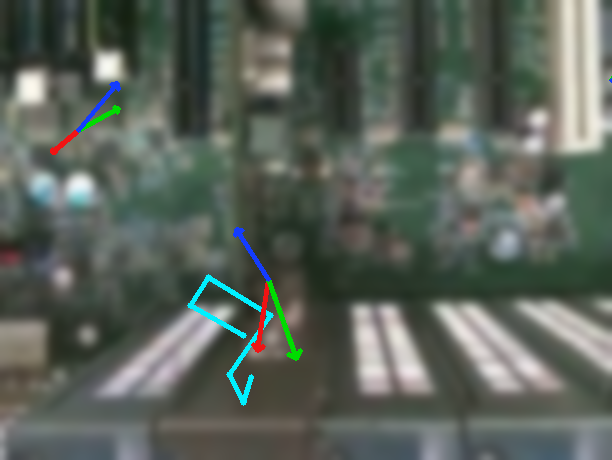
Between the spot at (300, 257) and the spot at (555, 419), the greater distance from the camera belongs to the spot at (300, 257).
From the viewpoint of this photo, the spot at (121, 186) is 214 millimeters away.
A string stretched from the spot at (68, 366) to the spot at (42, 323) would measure 13 millimeters.
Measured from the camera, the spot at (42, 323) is 202 millimeters away.
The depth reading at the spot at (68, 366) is 202 millimeters.
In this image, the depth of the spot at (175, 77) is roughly 201 millimeters.
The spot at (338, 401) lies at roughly 117 millimeters from the camera.
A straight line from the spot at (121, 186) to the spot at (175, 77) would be 35 millimeters long.
